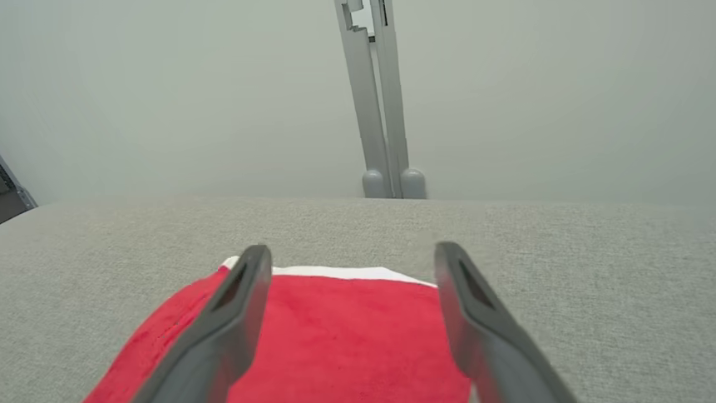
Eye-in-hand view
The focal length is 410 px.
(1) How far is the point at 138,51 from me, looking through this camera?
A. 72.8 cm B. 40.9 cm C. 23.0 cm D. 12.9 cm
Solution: A
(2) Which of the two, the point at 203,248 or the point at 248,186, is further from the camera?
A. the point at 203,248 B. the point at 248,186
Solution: B
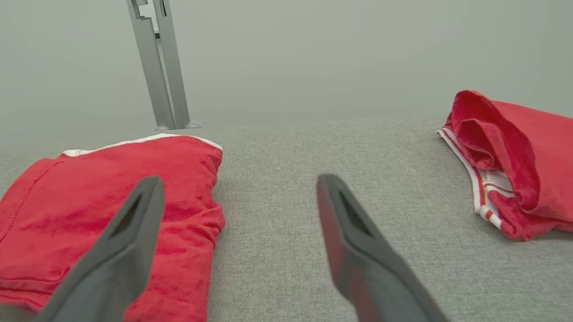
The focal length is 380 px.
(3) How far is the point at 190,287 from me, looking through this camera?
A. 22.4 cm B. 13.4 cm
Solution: A
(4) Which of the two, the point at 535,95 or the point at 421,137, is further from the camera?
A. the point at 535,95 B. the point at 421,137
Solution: A
